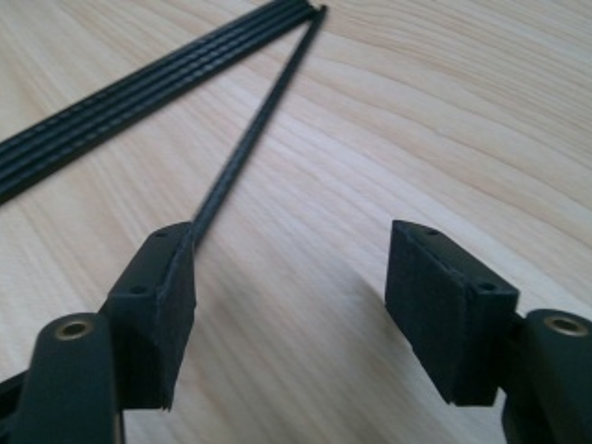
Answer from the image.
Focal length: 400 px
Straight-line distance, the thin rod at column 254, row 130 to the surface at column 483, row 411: 0.11 meters.
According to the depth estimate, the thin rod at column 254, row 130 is 0.14 meters from the camera.
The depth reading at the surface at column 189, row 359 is 0.10 meters.
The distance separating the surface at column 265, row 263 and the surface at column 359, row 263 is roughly 0.03 meters.
